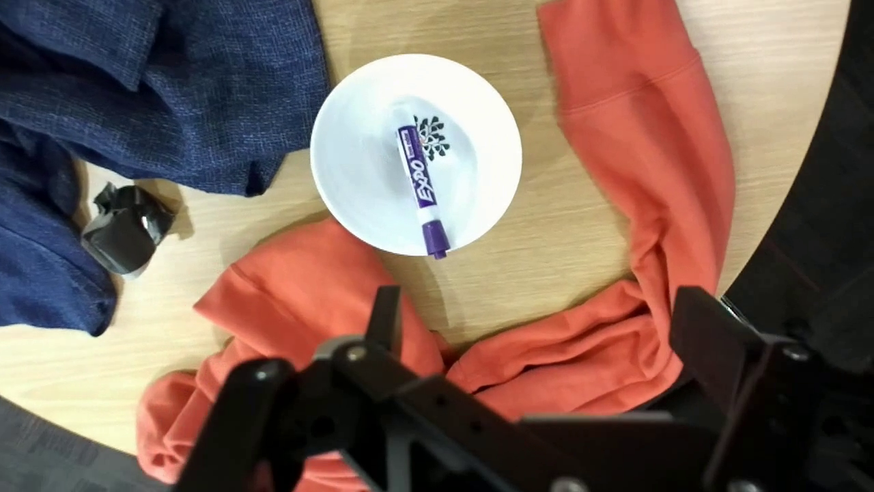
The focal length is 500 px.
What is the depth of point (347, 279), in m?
0.428
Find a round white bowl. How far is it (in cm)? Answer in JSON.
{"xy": [362, 157], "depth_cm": 40.1}
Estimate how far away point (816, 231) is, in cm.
126.4
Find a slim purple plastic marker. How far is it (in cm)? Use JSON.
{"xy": [423, 187], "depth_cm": 37.6}
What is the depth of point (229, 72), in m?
0.380
